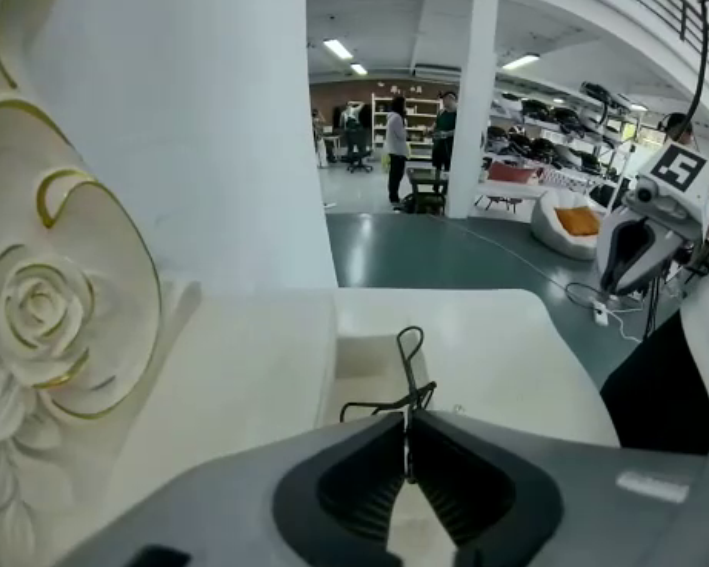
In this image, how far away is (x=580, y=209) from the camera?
5.729 ft

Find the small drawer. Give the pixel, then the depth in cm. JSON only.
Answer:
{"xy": [362, 361], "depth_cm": 22.2}

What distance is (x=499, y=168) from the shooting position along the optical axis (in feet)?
8.273

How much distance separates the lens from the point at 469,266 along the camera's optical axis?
174.6 centimetres

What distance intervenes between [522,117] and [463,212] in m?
1.217

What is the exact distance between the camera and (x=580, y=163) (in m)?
1.798

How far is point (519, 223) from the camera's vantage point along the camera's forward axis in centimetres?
233.9

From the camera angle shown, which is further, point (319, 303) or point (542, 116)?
point (542, 116)

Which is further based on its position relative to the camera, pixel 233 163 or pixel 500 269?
pixel 500 269

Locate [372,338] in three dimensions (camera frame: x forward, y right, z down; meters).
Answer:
(0.206, 0.016, 0.050)

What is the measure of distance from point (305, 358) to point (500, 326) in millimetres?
259

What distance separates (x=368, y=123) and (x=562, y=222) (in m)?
4.440

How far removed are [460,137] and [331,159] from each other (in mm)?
3807

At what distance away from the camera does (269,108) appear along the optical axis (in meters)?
0.359

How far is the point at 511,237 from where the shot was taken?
2.097 metres

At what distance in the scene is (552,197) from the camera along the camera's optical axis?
192.6cm

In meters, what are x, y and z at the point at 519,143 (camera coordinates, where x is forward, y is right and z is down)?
(1.977, 1.726, -1.609)
